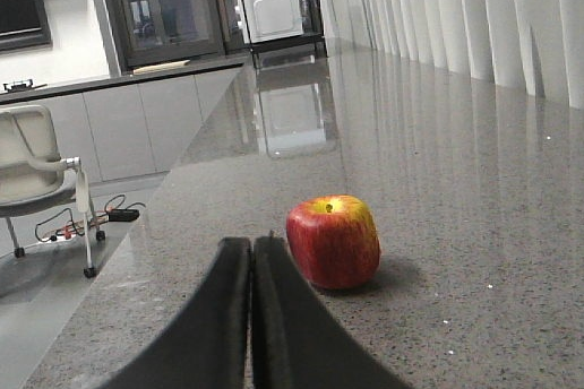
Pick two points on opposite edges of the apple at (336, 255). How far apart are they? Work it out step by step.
Actual size ≈ 7.3 cm
Edge pixels: (323, 195), (344, 288)
Size in the image = √((344 - 323)² + (288 - 195)²) = 95 px
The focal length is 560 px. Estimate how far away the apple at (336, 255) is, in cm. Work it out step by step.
Distance from the camera = focal length × actual size / size in the image = 560 × 7.3 / 95 = 43.0 cm
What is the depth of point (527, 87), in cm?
105.2
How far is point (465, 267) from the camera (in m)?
0.43
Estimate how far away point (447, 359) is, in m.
0.33
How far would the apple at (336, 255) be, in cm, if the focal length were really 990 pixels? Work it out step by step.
Distance from the camera = focal length × actual size / size in the image = 990 × 7.3 / 95 = 76.1 cm
